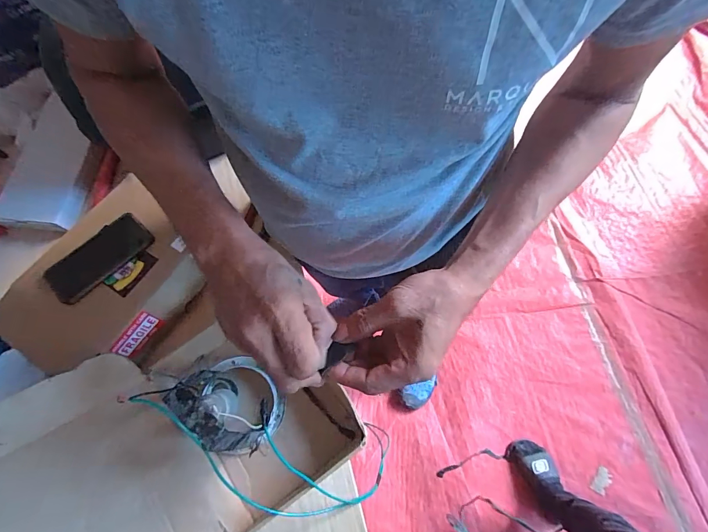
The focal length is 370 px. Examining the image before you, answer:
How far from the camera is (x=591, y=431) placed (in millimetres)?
1261

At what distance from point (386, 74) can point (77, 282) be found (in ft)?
1.936

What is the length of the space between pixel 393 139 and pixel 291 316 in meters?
0.164

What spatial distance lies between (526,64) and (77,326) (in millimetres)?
773

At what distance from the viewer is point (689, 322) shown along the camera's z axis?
1.390 metres

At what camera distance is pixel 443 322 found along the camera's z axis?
0.999ft

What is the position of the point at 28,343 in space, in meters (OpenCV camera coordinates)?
(-0.528, 0.126, 0.598)

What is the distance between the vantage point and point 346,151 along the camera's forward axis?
311 millimetres

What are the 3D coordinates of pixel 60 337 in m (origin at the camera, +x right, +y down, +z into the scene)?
(-0.505, 0.123, 0.633)

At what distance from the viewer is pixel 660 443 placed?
1235mm

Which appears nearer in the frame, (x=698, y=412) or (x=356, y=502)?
(x=356, y=502)

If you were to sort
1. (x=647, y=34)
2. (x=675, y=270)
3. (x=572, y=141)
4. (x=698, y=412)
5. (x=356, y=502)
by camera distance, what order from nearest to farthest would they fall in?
(x=647, y=34) → (x=572, y=141) → (x=356, y=502) → (x=698, y=412) → (x=675, y=270)

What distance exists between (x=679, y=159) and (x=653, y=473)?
128.2 centimetres

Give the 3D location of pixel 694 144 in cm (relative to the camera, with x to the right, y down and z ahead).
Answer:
(149.1, -53.0, 161.0)

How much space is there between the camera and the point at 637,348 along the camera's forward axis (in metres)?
1.329

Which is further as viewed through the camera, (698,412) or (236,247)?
(698,412)

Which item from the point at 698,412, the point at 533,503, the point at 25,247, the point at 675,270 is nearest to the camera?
the point at 25,247

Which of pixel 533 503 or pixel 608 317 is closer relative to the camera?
pixel 533 503

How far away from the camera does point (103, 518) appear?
0.475 metres

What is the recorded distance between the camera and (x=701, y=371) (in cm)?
132.3

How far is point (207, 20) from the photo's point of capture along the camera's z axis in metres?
0.227

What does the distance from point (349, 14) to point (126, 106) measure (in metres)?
0.247

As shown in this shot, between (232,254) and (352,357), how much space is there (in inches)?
5.60
